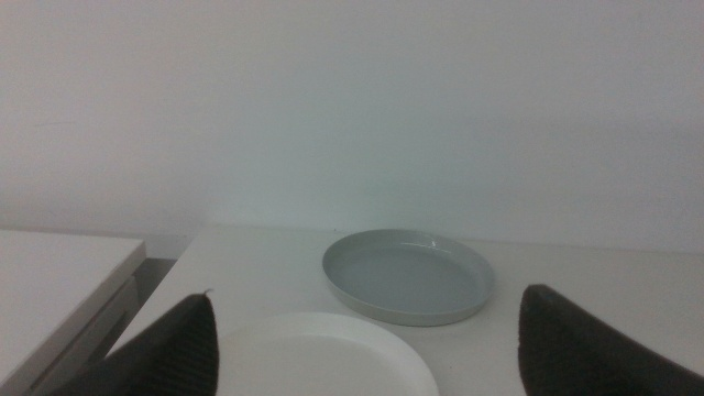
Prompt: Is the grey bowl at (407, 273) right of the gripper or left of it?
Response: right

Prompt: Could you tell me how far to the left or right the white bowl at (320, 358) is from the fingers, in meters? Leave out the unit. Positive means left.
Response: +0.031

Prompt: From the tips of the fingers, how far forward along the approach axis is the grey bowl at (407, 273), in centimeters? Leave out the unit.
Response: 38.6

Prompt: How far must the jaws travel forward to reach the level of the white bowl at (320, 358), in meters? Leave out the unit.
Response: 0.237

